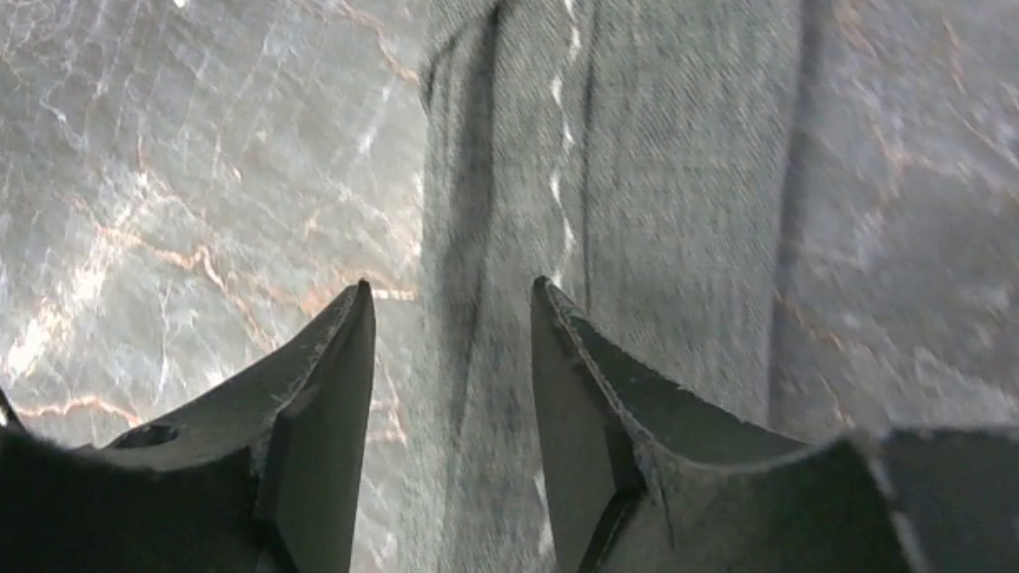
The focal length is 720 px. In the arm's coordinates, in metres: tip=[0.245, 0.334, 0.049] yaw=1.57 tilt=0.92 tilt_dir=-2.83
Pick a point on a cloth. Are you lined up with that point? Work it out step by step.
Cloth: pixel (617, 14)
Going straight down, the gripper lands at: (501, 282)
Gap right in the image ≈ 0.029 m
Gap up in the image ≈ 0.061 m
Image right, in the arm's axes = (cos(yaw), sin(yaw)) = (cos(1.57), sin(1.57)) = (0.001, 1.000)
Image up, in the arm's axes = (-sin(yaw), cos(yaw)) = (-1.000, 0.001)
Move = gap right · image right + gap up · image up = 0.029 · (0.001, 1.000) + 0.061 · (-1.000, 0.001) = (-0.061, 0.029) m
Goal = tip + move = (0.245, 0.334) + (-0.061, 0.029) = (0.184, 0.363) m
Length of the move = √((-0.061)² + 0.029²) = 0.068 m
Lined up (within 0.02 m)? 0.068 ≥ 0.02, so no
